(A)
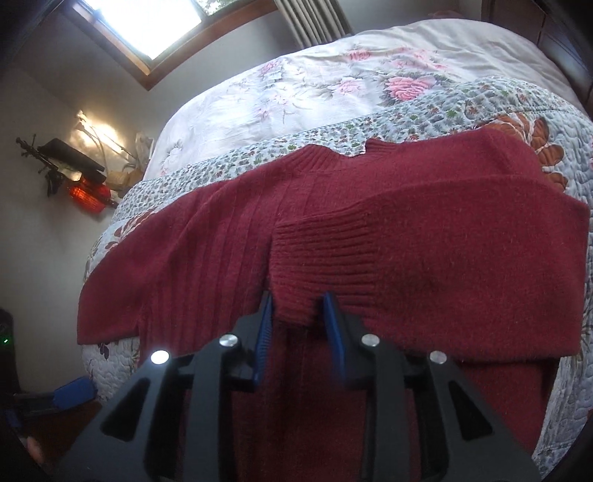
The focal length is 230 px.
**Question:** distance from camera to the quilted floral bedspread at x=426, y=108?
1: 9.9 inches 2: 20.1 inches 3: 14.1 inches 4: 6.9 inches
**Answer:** 1

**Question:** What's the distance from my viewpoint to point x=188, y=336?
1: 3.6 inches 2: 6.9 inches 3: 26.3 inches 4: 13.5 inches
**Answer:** 2

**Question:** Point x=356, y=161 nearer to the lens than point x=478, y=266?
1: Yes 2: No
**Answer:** 2

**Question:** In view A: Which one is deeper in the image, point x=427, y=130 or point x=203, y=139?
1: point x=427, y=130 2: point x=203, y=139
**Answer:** 2

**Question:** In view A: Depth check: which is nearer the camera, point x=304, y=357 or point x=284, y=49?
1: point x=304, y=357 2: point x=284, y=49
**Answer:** 1

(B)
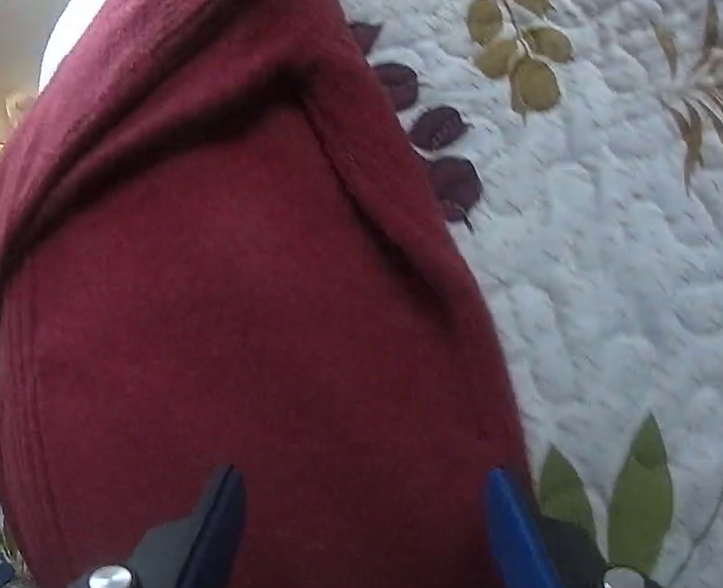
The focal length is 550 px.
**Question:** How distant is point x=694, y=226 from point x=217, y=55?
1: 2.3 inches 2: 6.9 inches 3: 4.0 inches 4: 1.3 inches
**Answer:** 2

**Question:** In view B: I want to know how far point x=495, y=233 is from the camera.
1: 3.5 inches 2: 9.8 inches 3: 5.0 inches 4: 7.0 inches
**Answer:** 4

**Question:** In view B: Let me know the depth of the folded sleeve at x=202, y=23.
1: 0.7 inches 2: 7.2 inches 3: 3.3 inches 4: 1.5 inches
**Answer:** 2

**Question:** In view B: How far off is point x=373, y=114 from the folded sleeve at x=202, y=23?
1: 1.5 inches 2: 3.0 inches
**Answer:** 2

